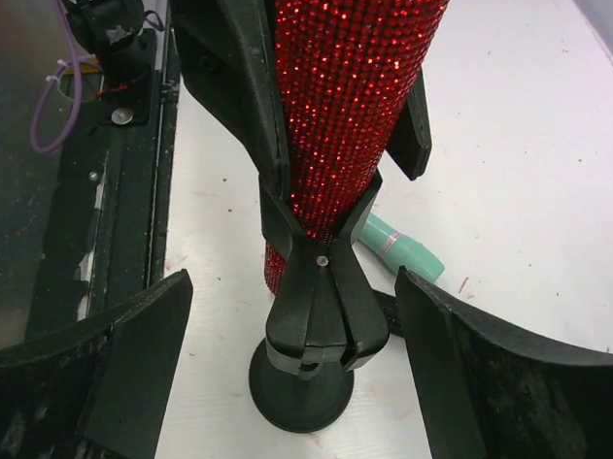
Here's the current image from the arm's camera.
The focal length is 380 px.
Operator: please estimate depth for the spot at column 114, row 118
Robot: 21.3 inches
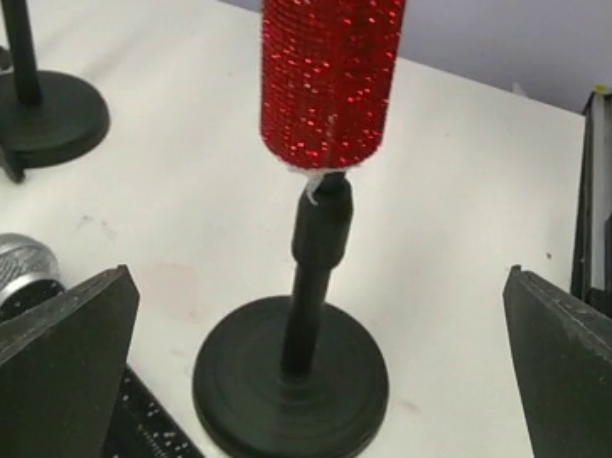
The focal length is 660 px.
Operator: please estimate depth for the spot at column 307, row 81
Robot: 7.1 inches
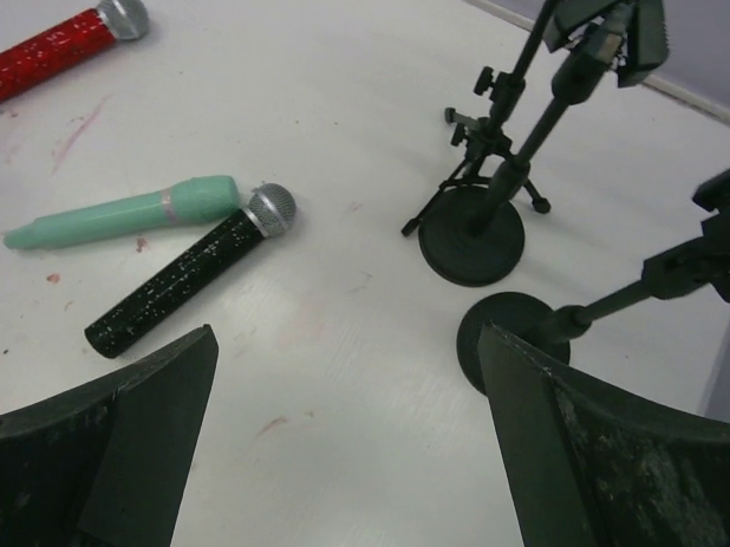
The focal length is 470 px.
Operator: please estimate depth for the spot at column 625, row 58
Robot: 8.0 inches
